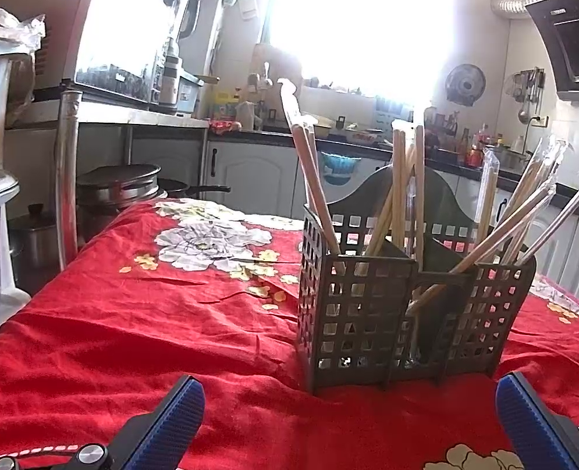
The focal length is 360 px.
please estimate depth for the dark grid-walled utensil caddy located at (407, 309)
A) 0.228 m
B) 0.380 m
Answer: A
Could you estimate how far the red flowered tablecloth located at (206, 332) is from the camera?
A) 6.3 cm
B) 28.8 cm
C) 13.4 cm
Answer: B
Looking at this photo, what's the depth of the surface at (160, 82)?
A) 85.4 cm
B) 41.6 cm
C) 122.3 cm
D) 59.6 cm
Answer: A
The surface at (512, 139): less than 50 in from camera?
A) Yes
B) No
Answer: B
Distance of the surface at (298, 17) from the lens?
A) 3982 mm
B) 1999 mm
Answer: B
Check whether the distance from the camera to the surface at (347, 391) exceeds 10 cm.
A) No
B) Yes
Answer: B
